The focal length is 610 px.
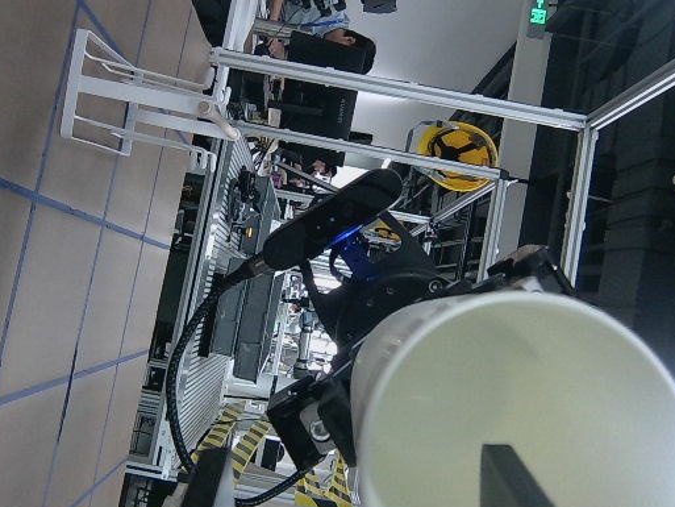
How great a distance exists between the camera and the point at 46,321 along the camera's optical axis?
779 millimetres

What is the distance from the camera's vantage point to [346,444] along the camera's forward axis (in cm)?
22.9

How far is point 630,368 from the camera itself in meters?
0.174

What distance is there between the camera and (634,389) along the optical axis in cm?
17.4

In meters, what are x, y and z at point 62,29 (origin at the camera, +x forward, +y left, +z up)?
(0.673, 0.309, 0.252)

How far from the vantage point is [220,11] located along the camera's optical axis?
188.4 centimetres

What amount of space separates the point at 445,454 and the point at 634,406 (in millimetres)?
60

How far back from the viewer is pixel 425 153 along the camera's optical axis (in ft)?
6.414

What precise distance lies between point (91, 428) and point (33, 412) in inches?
10.21

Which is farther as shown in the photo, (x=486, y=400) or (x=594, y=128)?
(x=594, y=128)

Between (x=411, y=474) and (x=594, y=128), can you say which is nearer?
(x=411, y=474)

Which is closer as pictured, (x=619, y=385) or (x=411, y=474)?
(x=619, y=385)

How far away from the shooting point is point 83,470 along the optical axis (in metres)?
1.029

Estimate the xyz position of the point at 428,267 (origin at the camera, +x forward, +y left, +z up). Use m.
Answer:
(0.316, -0.047, -0.007)

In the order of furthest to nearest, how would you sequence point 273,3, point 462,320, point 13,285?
point 273,3 → point 13,285 → point 462,320

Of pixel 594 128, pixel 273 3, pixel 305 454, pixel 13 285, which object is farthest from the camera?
pixel 273 3

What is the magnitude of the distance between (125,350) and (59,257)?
412mm

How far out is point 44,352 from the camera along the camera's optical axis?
78.7 centimetres

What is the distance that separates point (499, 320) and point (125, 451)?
1256mm

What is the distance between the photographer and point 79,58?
28.14 inches

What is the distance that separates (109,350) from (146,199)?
0.920 feet

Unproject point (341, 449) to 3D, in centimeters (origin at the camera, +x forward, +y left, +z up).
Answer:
(23.1, -0.1, -7.4)
